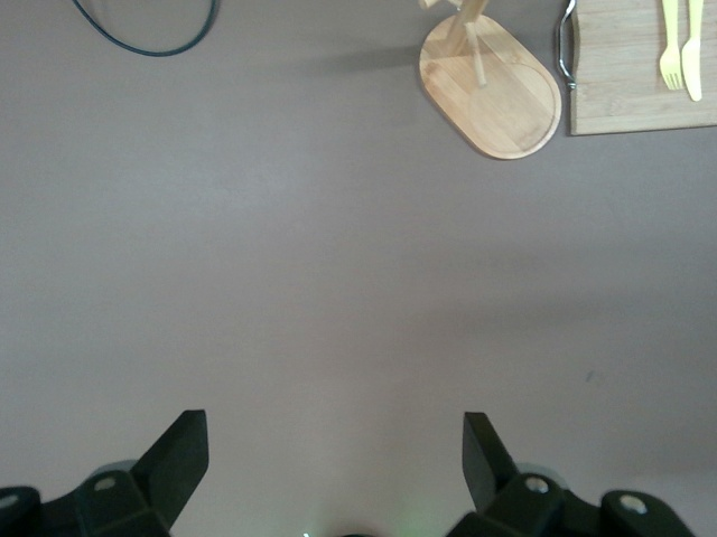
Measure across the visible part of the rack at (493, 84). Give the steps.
True span ≈ 22.0 cm
Edge pixels: (437, 24), (542, 147)
Span in pixels = √((542 − 437)² + (147 − 24)²) = 162 px
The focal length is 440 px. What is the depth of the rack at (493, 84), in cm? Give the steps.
Distance from the camera = focal length × true span ÷ span in pixels = 440 × 22.0 ÷ 162 = 59.8 cm
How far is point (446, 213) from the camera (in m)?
0.629
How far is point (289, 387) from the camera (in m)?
0.672
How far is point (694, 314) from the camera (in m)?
0.644
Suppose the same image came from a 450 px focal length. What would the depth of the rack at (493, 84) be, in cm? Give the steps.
Distance from the camera = focal length × true span ÷ span in pixels = 450 × 22.0 ÷ 162 = 61.1 cm
